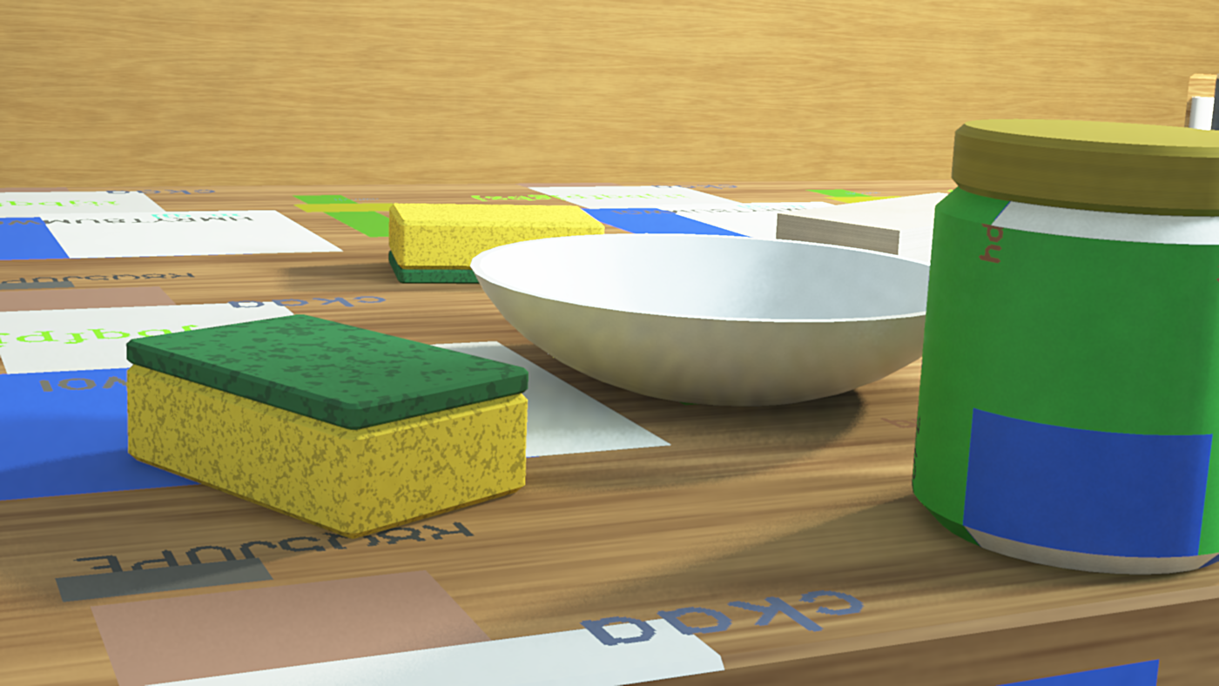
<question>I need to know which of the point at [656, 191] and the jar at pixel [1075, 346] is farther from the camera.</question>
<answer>the point at [656, 191]</answer>
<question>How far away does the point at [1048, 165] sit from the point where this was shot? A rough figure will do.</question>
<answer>approx. 14 in</answer>
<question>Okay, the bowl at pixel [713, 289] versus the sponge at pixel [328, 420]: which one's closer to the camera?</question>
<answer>the sponge</answer>
